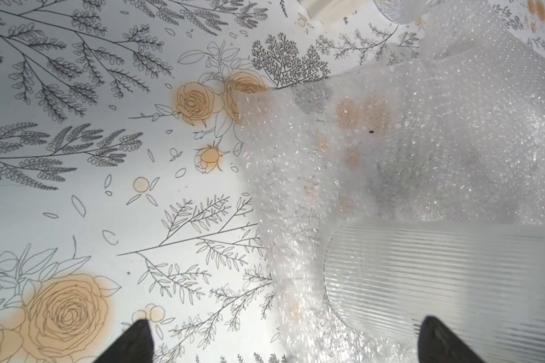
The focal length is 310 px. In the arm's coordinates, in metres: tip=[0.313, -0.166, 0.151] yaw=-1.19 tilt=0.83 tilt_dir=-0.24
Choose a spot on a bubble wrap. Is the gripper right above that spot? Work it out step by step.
Bubble wrap: pixel (346, 137)
Spot straight below the gripper: (175, 268)
Error right in the image: about 0.151 m
Error up in the image: about 0.101 m
Image right, in the arm's axes = (cos(yaw), sin(yaw)) = (cos(-1.19), sin(-1.19)) = (0.372, -0.928)
Image up, in the arm's axes = (-sin(yaw), cos(yaw)) = (0.928, 0.372)
Move = error right * image right + error up * image up = 0.151 * (0.372, -0.928) + 0.101 * (0.928, 0.372) = (0.150, -0.103) m
Target = tip + move = (0.313, -0.166) + (0.150, -0.103) = (0.463, -0.269) m
Distance to move = sqrt(0.150^2 + (-0.103)^2) = 0.182 m
Lined up (within 0.02 m)? 0.182 >= 0.02, so no
